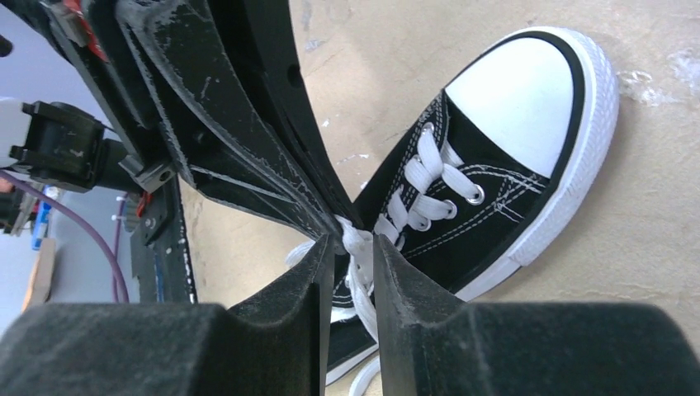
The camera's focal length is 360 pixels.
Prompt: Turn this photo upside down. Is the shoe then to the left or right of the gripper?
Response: left

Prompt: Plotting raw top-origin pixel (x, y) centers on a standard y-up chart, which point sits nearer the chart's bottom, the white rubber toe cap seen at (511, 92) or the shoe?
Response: the white rubber toe cap

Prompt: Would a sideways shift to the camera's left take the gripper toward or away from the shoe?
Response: away from

